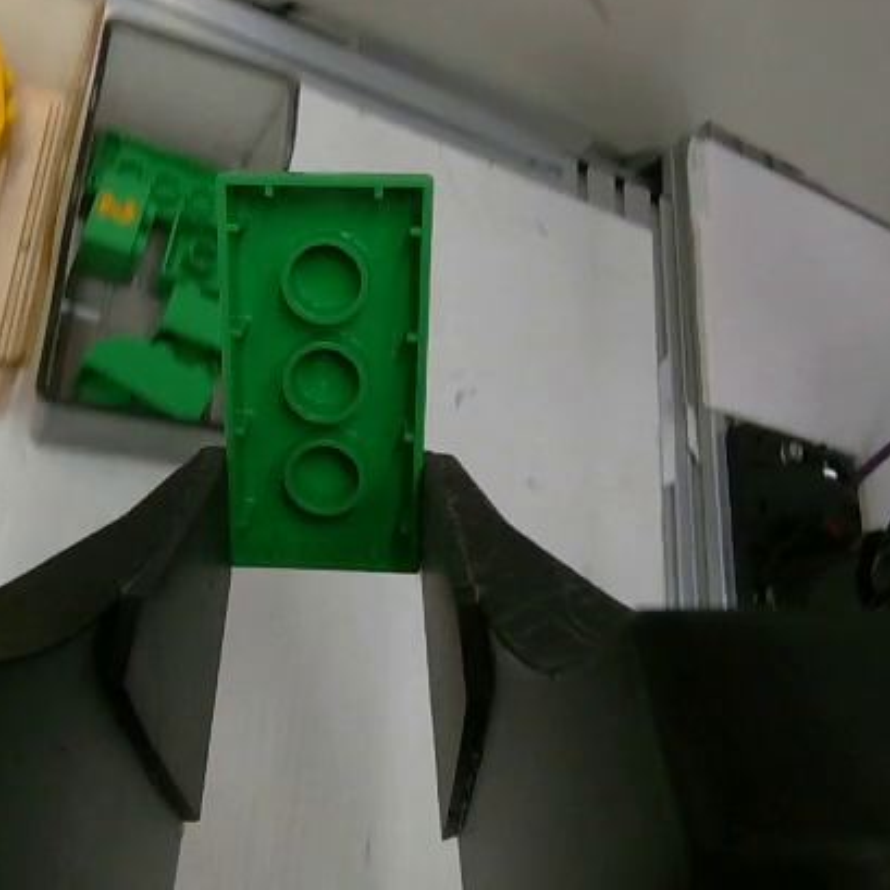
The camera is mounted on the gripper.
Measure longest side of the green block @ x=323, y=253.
around 6.4 centimetres

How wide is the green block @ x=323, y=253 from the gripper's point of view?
roughly 3.1 centimetres

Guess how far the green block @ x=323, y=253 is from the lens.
The camera is 13.3 centimetres from the green block @ x=323, y=253.

